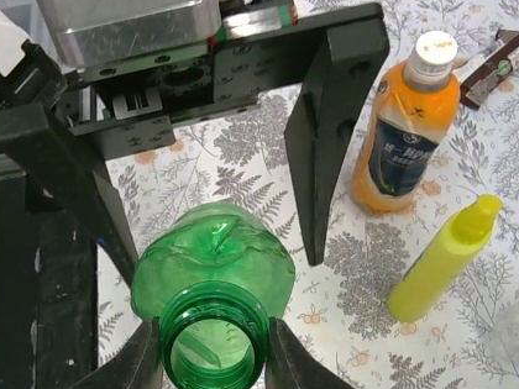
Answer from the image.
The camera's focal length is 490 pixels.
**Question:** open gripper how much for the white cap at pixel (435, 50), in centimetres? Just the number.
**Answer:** 2.9

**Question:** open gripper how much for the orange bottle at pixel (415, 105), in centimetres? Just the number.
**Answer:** 6.2

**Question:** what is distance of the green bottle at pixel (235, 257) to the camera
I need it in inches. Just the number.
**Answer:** 6.6

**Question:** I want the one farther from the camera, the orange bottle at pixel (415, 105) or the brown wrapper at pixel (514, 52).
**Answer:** brown wrapper

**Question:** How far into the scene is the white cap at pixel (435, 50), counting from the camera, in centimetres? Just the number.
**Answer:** 34.0

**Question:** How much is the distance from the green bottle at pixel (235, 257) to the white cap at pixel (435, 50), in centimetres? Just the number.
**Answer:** 27.2

